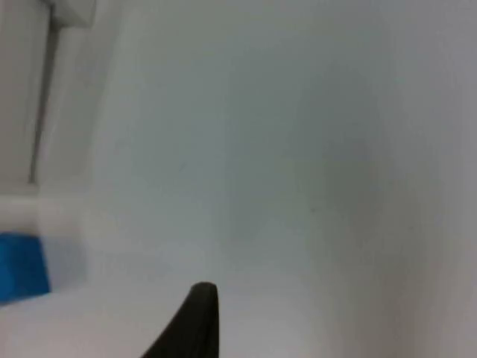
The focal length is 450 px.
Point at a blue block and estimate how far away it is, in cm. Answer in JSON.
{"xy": [24, 276], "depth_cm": 34.7}
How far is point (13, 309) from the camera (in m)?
0.374
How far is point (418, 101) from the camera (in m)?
0.359
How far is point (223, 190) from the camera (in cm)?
36.7
